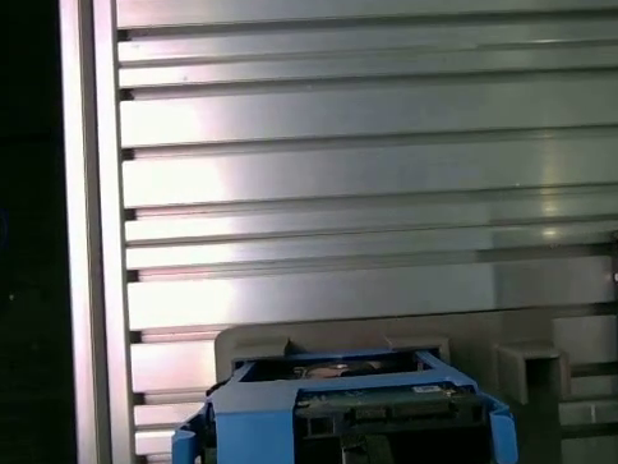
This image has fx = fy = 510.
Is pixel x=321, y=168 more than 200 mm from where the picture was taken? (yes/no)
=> Yes.
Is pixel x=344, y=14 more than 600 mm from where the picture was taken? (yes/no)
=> No.
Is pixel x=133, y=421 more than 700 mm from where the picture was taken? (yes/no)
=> No.
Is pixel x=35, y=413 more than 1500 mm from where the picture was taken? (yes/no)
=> No.
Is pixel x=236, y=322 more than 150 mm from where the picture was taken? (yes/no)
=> Yes.
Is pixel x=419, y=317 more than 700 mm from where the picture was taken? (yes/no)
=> No.
